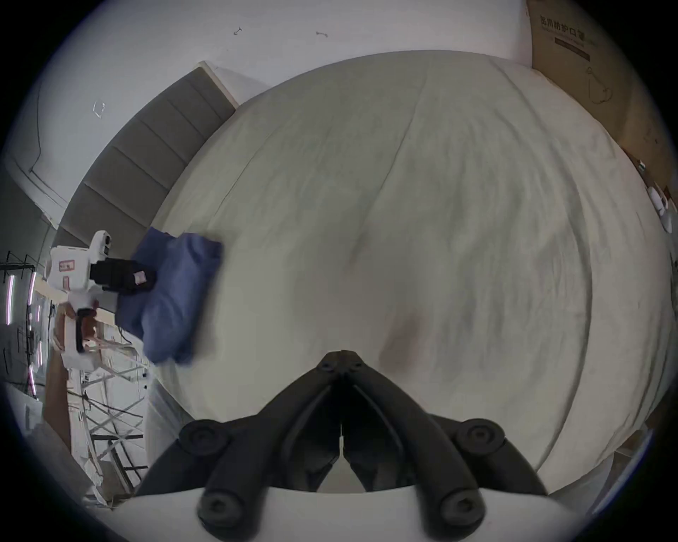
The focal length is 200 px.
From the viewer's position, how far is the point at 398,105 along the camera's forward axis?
0.779ft

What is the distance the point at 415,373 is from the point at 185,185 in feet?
2.240

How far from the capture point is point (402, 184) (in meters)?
0.176

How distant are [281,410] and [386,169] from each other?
215 mm

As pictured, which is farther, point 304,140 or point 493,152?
point 304,140

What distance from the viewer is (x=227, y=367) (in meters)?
0.169

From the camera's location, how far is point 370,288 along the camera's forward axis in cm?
15.1

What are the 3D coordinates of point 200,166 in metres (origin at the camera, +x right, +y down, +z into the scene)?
(-0.417, -0.319, 0.458)

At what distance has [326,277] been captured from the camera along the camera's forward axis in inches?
6.58

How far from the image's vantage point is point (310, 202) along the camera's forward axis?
20.8cm

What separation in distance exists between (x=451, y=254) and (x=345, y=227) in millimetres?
94

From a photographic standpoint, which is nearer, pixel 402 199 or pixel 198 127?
pixel 402 199

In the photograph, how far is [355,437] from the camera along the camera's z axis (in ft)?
0.229

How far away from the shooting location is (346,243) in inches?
6.80

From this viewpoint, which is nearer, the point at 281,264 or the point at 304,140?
the point at 281,264

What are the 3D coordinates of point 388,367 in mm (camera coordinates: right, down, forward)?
(34, 66, 125)

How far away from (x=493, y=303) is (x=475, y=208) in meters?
0.083

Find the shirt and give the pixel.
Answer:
(176, 289)
